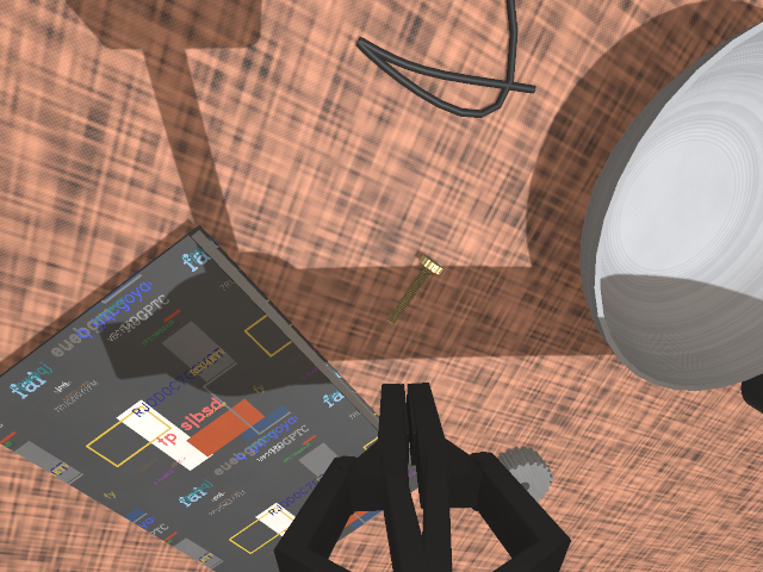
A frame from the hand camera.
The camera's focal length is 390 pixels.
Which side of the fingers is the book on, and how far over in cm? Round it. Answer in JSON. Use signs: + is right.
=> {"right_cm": -11}
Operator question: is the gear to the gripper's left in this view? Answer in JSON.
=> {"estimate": false}
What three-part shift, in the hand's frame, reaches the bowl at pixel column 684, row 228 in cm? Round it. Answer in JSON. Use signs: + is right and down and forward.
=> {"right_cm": 19, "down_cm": -3, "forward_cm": 12}
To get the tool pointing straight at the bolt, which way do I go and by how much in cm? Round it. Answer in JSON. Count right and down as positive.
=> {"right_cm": 1, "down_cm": -1}
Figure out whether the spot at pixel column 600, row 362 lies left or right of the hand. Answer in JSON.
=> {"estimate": "right"}
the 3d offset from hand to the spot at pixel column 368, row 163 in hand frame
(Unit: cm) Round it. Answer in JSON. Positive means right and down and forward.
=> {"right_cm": -1, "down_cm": -8, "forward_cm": 9}
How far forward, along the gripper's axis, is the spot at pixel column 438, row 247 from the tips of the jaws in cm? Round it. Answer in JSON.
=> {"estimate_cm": 9}
